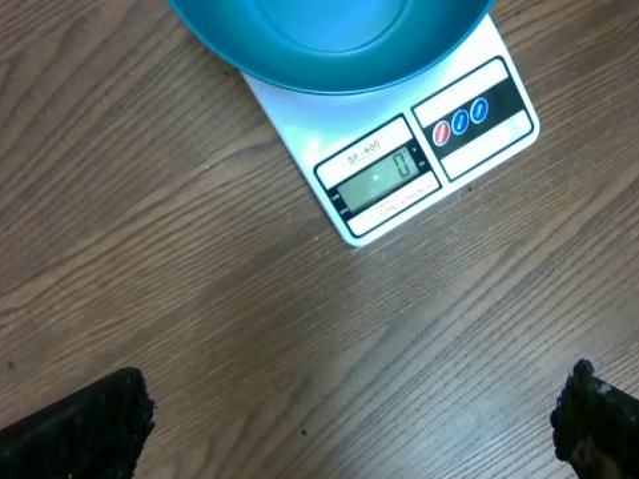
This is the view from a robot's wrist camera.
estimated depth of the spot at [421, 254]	11.8 in
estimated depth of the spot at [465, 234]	11.7 in
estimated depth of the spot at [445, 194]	11.1 in
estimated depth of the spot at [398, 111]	10.6 in
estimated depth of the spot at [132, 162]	11.8 in
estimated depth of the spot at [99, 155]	11.8 in
